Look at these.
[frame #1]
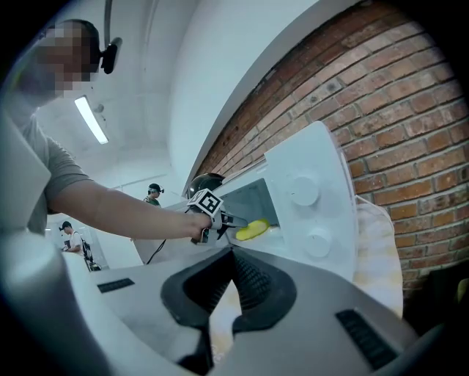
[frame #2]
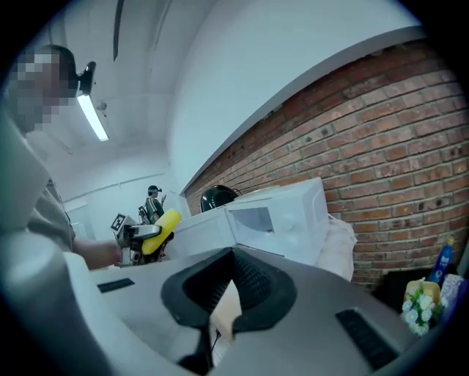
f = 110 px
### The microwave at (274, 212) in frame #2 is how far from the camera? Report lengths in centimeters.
32 cm.

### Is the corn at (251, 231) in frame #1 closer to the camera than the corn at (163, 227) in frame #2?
No.

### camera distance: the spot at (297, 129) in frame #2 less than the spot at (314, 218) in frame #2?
No.

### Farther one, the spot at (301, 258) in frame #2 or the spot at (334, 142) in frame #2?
The spot at (334, 142) in frame #2.

